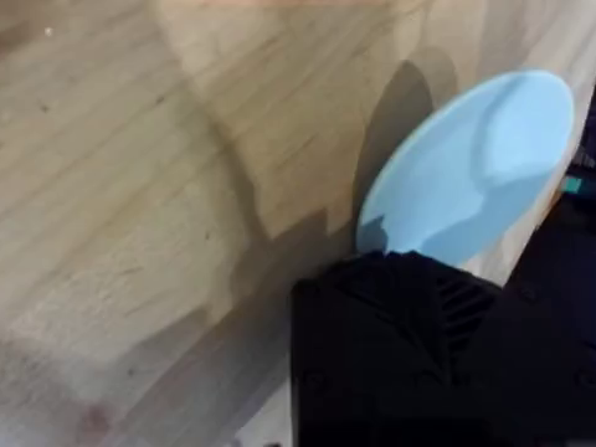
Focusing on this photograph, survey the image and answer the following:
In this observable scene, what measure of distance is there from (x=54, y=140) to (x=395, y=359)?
10.3 centimetres

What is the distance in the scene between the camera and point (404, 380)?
0.406ft

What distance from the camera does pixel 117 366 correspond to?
11.1 centimetres

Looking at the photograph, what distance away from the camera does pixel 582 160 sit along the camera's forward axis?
146.5cm

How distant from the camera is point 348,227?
0.582 ft

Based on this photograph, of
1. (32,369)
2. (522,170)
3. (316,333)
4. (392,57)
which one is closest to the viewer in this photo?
(32,369)

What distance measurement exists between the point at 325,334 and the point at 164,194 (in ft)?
0.216

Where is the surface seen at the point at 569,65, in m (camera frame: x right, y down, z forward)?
(0.275, -0.160, 0.471)

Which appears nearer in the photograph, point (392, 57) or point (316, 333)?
point (316, 333)

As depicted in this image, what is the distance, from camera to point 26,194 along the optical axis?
8.2cm

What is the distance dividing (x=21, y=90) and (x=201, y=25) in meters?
0.043

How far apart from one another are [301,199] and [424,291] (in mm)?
55

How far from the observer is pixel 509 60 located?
301 mm

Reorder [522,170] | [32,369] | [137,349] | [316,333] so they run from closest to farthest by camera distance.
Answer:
[32,369]
[137,349]
[316,333]
[522,170]

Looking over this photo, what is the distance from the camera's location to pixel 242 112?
0.395 ft

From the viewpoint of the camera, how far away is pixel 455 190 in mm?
197

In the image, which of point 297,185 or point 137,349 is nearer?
point 137,349

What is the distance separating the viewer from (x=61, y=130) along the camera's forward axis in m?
0.084

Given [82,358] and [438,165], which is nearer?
[82,358]

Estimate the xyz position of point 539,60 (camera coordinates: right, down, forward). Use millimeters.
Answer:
(190, -128, 365)

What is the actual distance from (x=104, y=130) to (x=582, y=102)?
70.5 cm

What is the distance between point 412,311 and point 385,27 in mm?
102

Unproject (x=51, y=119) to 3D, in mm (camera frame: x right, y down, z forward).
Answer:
(-45, -19, 82)
